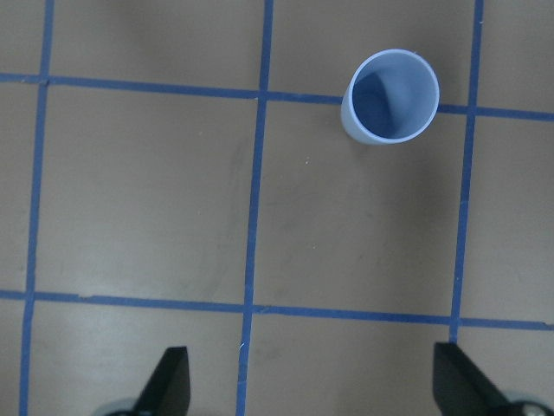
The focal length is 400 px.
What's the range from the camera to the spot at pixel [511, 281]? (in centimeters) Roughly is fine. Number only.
46
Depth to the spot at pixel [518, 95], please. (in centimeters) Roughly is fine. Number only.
45
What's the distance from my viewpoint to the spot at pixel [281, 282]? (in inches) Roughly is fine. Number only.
18
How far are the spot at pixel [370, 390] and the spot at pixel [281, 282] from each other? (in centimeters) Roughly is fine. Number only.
16
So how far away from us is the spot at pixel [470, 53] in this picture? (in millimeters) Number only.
446
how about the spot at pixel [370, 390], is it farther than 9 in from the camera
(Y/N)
Y
